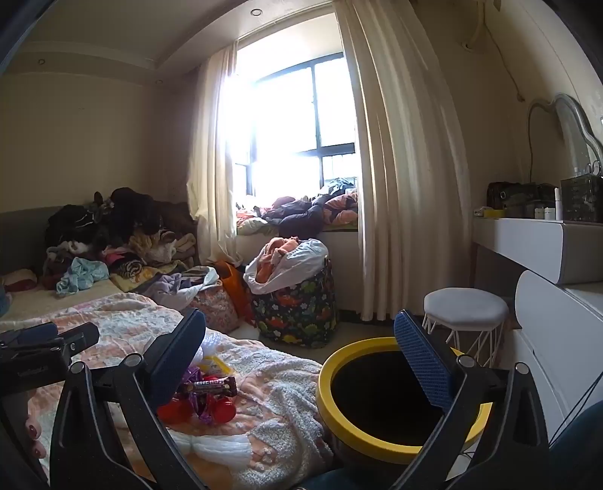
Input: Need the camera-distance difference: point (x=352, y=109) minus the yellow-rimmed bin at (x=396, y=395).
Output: 87 cm
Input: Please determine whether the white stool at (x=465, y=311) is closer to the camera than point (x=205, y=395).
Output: no
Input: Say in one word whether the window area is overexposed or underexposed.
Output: Overexposed
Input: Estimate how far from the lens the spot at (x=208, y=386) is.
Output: 23 cm
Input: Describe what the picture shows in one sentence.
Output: Two dark grippers reach over a cluttered bedroom, with colorful wrapper-like items on a patterned bed cover, a dark bin with a yellow rim, piles of clothes, a bright curtained window and a white stool beside a white dressing table.
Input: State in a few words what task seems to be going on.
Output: Putting wrappers or trash into a bin
